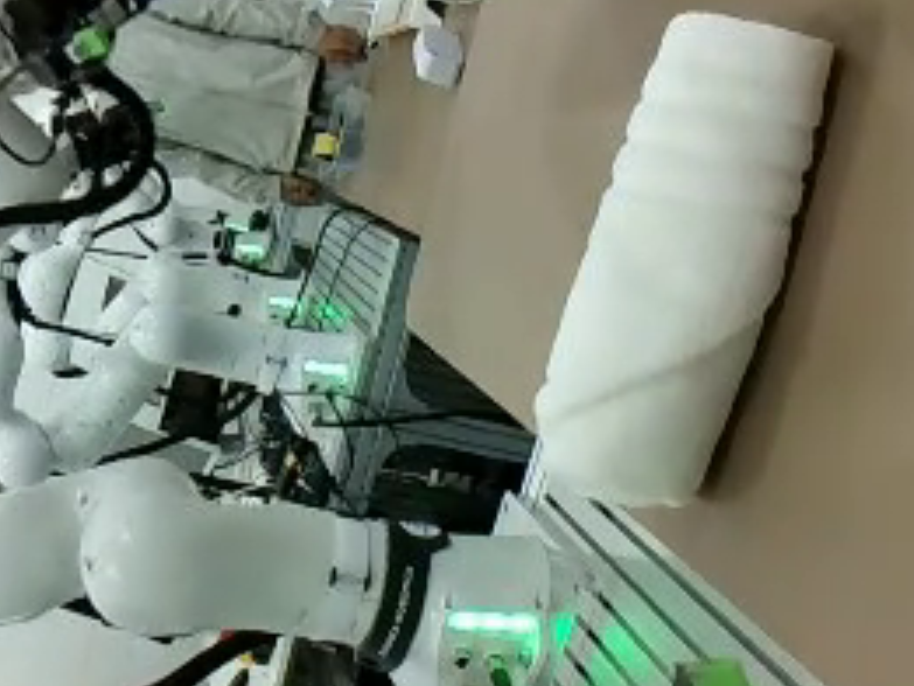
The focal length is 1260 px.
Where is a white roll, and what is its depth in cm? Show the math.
Position in the image: (677, 285)
Edge pixels: (601, 500), (765, 27)
Span in pixels = √((765 − 601)² + (500 − 27)²) = 501 px
Actual span ≈ 21.3 cm
Distance = focal length × actual span / span in pixels = 1260 × 21.3 / 501 = 53.6 cm
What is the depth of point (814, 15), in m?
0.547
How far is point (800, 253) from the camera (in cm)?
52.2
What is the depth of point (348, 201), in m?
2.795
